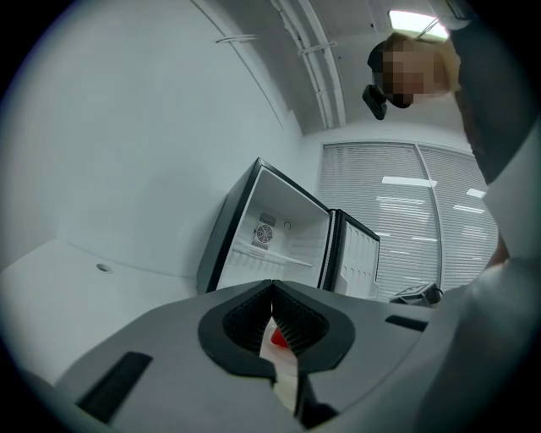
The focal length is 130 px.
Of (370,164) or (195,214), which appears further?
(370,164)

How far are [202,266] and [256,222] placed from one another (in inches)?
11.60

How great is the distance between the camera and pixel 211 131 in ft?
1.81

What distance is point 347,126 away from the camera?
1289mm

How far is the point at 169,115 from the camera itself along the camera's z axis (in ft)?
1.21

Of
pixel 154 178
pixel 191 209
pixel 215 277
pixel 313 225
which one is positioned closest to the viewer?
pixel 215 277

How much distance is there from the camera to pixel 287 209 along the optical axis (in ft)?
1.97

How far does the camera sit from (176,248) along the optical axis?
0.46 meters

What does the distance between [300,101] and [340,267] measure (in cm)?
202.4

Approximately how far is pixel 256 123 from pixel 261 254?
0.91 m

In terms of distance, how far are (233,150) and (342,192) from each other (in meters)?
1.07

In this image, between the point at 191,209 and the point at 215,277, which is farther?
the point at 191,209

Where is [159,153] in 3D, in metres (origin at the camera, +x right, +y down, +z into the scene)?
(-0.432, -0.248, 0.373)

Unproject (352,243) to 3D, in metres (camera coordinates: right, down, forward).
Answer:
(0.381, 0.126, 0.527)

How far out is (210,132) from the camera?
0.55m

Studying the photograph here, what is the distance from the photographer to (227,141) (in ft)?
2.11

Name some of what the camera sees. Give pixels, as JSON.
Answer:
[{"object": "strawberry", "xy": [278, 339]}]

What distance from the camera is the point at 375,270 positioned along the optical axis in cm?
56.4
